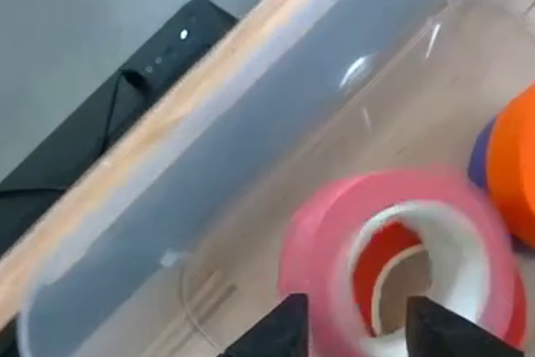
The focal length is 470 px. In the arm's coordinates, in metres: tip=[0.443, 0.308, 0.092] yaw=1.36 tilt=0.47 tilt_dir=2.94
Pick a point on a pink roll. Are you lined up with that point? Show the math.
Pink roll: at (400, 282)
Spot straight below the gripper: (353, 321)
Error right in the image ≈ 0.020 m
Error up in the image ≈ 0.012 m
Image right, in the arm's axes = (cos(yaw), sin(yaw)) = (cos(1.36), sin(1.36)) = (0.209, 0.978)
Image up, in the arm's axes = (-sin(yaw), cos(yaw)) = (-0.978, 0.209)
Move = error right · image right + error up · image up = 0.020 · (0.209, 0.978) + 0.012 · (-0.978, 0.209) = (-0.008, 0.022) m
New position = tip + move = (0.443, 0.308) + (-0.008, 0.022) = (0.435, 0.330) m
Length of the move = √((-0.008)² + 0.022²) = 0.023 m
Lined up (within 0.02 m)? 0.023 ≥ 0.02, so no
